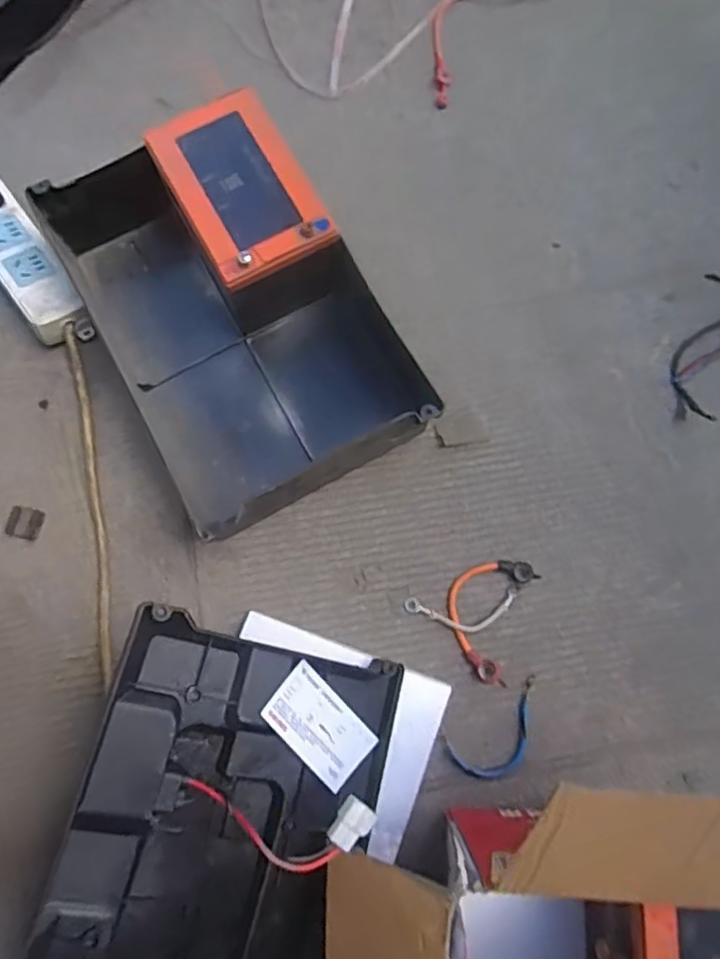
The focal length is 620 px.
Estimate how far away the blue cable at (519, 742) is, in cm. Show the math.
Endpoints: (443, 749), (534, 681)
Real size: about 9.0 cm
Size in the image = sqrt((534 - 443)^2 + (749 - 681)^2) = 114 px
Distance = focal length * real size / size in the image = 620 * 9.0 / 114 = 48.9 cm
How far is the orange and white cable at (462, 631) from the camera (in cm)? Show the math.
Endpoints: (412, 598), (504, 686)
Real size: about 10.6 cm
Size in the image = sqrt((504 - 412)^2 + (686 - 598)^2) = 127 px
Distance = focal length * real size / size in the image = 620 * 10.6 / 127 = 51.7 cm
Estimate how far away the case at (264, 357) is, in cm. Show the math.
Endpoints: (138, 148), (313, 491)
Real size: about 32.6 cm
Size in the image = sqrt((313 - 138)^2 + (491 - 148)^2) = 385 px
Distance = focal length * real size / size in the image = 620 * 32.6 / 385 = 52.5 cm
